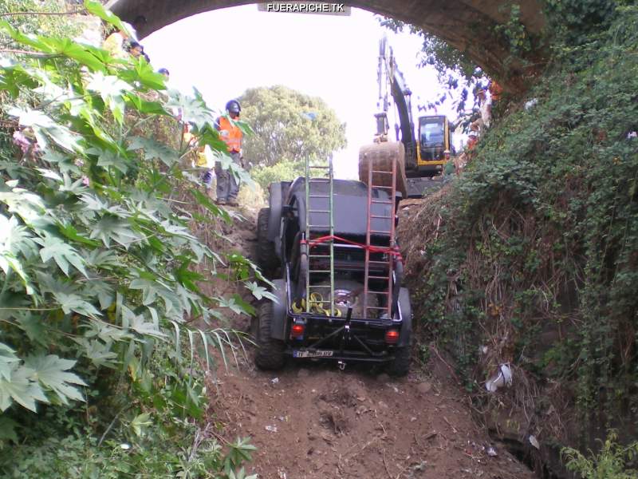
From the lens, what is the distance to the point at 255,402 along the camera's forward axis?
7.76 meters

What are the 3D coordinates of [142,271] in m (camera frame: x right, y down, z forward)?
(-1.08, 0.19, 4.21)

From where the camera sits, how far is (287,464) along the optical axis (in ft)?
22.4

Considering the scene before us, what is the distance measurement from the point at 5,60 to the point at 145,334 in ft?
5.89

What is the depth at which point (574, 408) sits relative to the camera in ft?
22.3

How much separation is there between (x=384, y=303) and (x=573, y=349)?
2.35 metres

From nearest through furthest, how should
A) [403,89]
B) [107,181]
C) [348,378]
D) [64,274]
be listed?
[64,274] < [107,181] < [348,378] < [403,89]

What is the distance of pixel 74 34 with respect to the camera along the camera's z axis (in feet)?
24.8

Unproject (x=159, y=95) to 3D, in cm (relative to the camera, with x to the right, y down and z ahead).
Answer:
(-157, -142, 678)

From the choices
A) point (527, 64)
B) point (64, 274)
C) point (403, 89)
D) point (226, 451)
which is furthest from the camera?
point (403, 89)

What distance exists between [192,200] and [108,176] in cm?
415

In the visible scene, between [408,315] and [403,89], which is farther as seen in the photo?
[403,89]

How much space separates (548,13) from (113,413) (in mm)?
9344

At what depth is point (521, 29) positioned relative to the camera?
11648mm

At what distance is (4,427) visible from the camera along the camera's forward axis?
13.0 ft

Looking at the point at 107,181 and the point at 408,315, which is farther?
the point at 408,315

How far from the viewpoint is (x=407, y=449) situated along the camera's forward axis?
7281mm

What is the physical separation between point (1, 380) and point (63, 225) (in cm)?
88

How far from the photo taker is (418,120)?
17.8 metres

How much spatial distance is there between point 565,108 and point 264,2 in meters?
6.39

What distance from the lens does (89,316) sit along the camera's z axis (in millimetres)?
3975

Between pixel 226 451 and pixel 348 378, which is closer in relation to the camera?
pixel 226 451

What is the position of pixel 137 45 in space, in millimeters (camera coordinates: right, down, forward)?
(-2137, -2288, 8125)
